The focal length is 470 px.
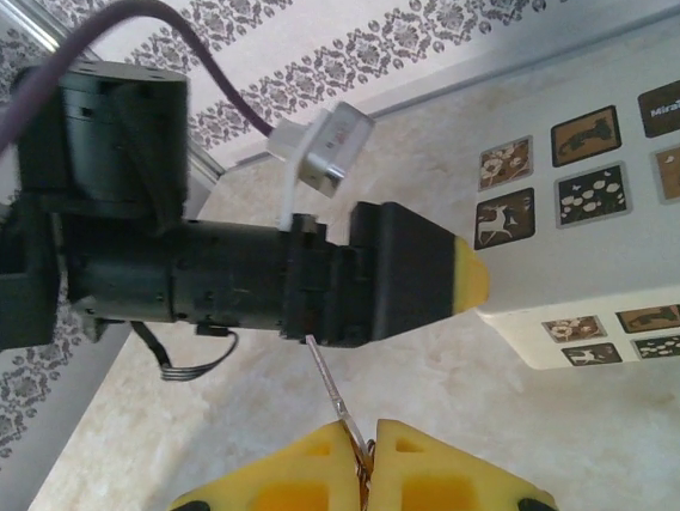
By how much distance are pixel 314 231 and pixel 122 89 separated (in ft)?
0.33

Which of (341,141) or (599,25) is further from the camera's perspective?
(599,25)

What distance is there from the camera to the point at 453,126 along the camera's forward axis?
52.6cm

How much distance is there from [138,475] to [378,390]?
12.72 inches

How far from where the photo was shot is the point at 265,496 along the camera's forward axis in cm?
7.0

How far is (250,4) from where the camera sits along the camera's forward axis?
61.2 cm

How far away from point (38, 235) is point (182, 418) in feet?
1.26

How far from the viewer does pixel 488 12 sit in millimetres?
508

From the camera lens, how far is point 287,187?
243mm

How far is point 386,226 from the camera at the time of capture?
201 millimetres

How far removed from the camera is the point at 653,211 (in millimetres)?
231

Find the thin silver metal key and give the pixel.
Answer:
[334,399]

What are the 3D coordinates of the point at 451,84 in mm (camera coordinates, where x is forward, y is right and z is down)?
(592, 140, -214)

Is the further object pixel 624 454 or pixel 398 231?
pixel 624 454

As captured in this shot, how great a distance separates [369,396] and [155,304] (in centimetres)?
21.2

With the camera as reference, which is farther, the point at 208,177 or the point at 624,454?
the point at 208,177

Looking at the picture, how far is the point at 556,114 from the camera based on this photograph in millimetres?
312

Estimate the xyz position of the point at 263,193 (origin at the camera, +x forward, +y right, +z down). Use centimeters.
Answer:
(73.9, -11.9, -9.6)
